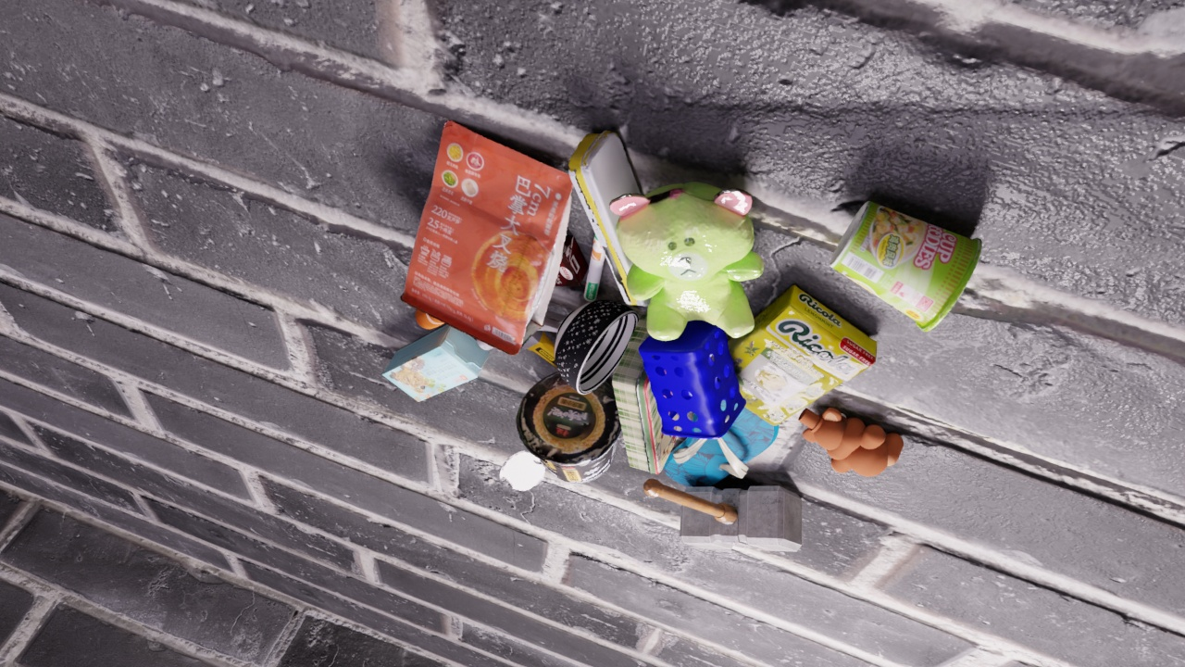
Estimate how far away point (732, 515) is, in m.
1.123
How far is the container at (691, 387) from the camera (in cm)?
97.3
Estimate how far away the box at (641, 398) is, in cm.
108.4
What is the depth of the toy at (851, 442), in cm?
107.0
